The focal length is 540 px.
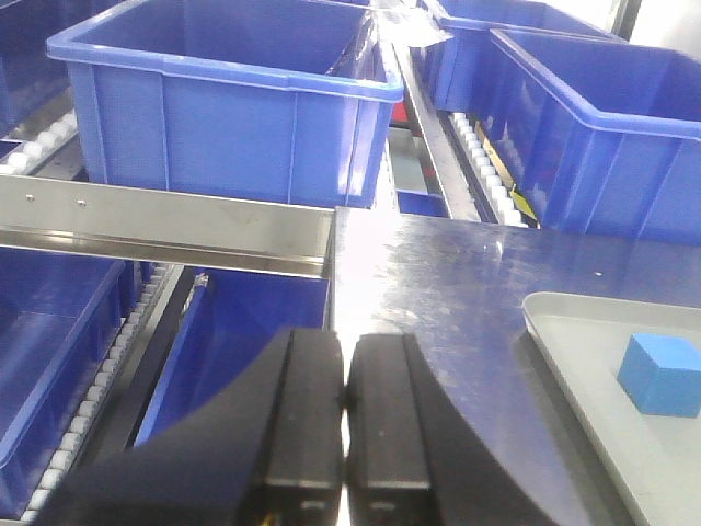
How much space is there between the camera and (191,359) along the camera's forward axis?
1.05m

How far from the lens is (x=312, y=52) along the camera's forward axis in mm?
886

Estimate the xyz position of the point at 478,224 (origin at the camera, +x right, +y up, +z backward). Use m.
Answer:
(0.159, 0.015, -0.612)

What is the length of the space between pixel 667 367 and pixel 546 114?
407mm

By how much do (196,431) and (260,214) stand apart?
0.55 m

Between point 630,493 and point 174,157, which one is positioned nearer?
point 630,493

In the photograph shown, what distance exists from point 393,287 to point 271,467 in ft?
1.27

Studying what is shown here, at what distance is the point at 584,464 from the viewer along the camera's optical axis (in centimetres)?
30.7

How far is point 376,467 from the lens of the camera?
7.6 cm

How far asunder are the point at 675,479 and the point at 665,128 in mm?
376

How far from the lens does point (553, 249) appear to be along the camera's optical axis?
568mm

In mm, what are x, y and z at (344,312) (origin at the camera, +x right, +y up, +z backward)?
(6, -58, -416)

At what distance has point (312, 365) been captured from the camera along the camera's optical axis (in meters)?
0.10

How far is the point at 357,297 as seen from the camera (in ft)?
1.44

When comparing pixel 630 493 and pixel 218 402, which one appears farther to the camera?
pixel 630 493

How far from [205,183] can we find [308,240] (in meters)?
0.14

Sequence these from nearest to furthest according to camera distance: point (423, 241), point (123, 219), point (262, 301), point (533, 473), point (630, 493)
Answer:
point (630, 493) → point (533, 473) → point (423, 241) → point (123, 219) → point (262, 301)

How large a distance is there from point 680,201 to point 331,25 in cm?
56.0

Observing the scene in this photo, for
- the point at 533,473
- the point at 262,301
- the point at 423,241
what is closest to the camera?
the point at 533,473

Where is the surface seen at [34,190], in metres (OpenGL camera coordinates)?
(-0.326, 0.051, -0.591)

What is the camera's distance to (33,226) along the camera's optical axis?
1.991 ft

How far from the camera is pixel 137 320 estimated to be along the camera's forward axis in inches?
48.34

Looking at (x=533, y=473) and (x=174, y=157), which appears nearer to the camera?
(x=533, y=473)
